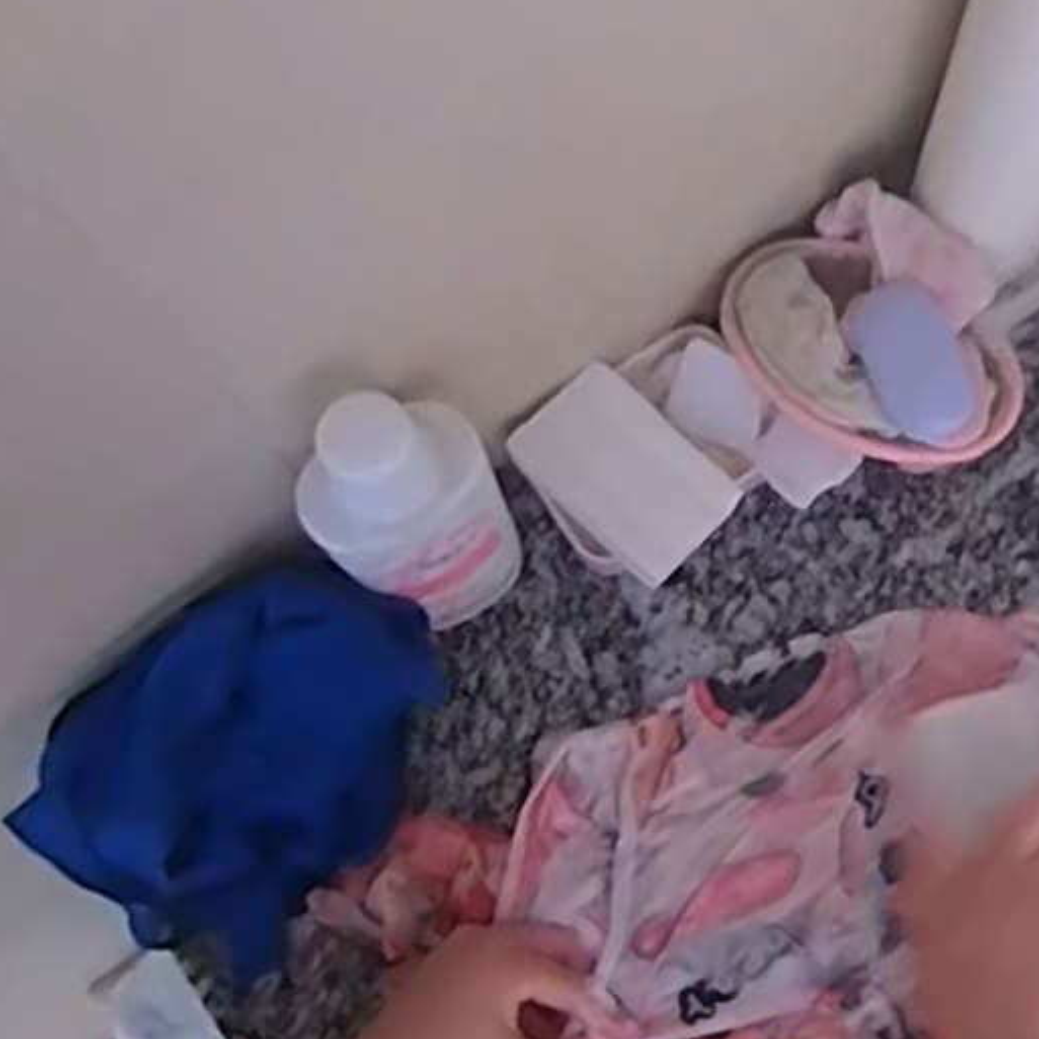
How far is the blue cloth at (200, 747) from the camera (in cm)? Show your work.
Edge pixels: (414, 602), (136, 941)
Real span ≈ 20.7 cm
Apparent span = sqrt((414 - 136)^2 + (941 - 602)^2) = 438 px
Focal length ≈ 1320 px
Distance from the camera = focal length * real span / apparent span = 1320 * 20.7 / 438 = 62.4 cm
